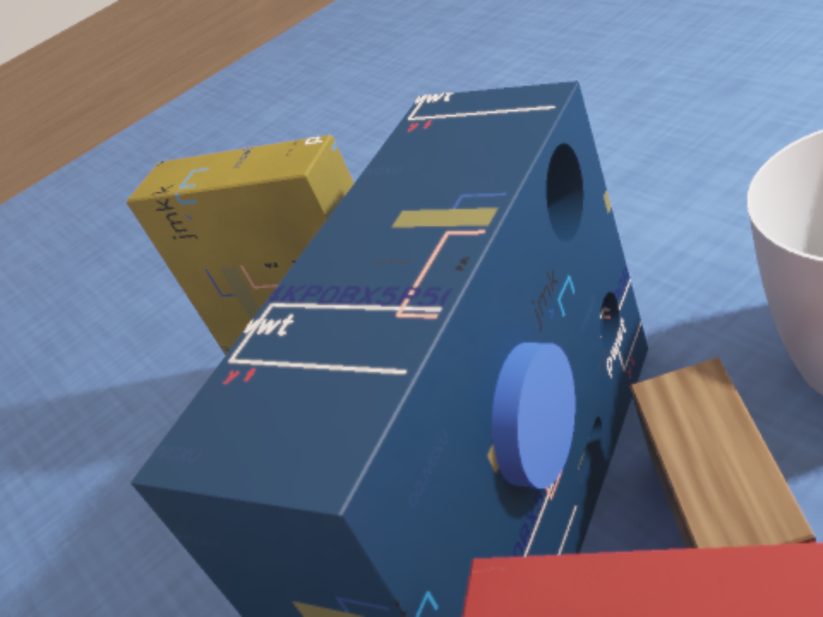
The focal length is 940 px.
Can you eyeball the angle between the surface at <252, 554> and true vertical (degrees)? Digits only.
0
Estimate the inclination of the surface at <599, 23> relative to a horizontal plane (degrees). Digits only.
0
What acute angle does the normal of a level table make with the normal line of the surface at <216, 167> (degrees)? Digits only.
0
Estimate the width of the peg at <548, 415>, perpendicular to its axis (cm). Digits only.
4
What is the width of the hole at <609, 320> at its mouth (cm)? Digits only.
2
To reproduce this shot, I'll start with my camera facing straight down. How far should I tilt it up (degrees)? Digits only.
54
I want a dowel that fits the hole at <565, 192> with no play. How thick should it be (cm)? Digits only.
3
